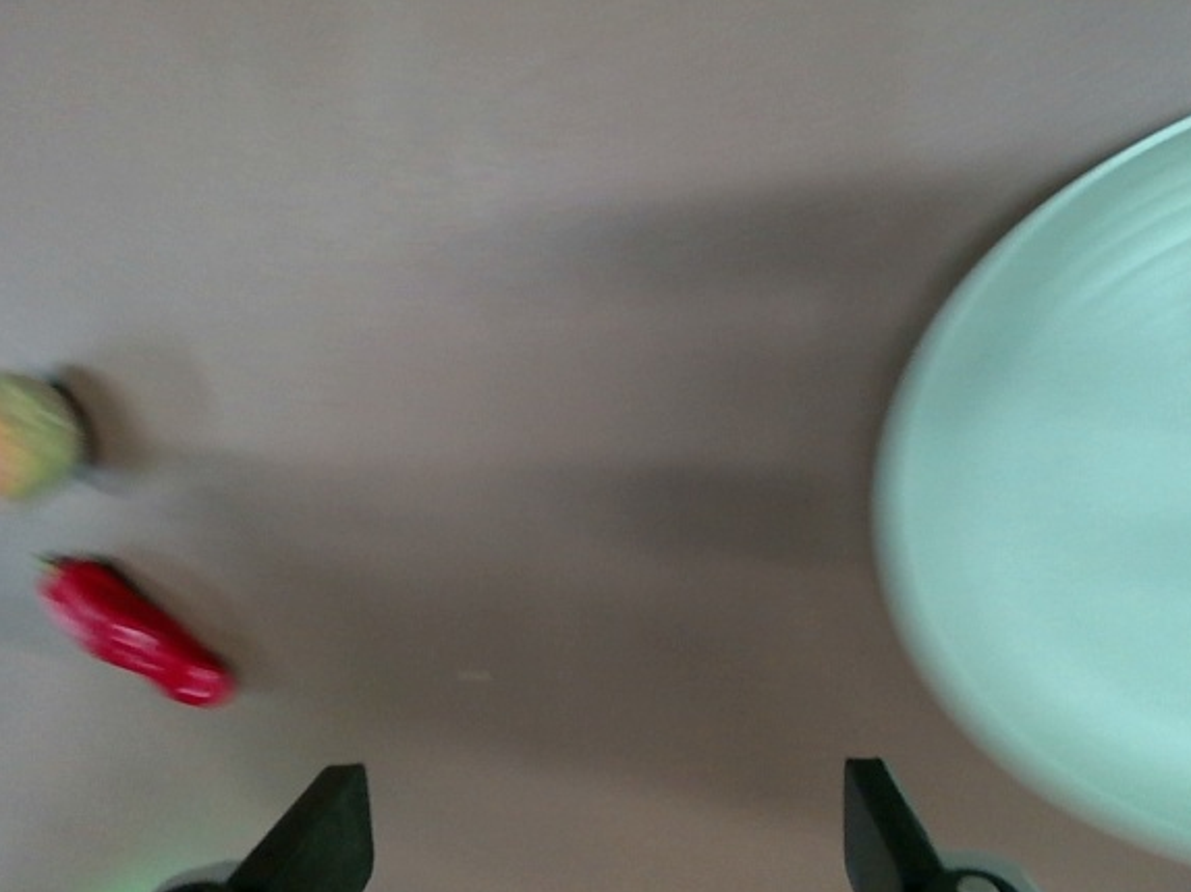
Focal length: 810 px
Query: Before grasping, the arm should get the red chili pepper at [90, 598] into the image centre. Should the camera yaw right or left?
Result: left
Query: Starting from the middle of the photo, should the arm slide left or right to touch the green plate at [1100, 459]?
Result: right
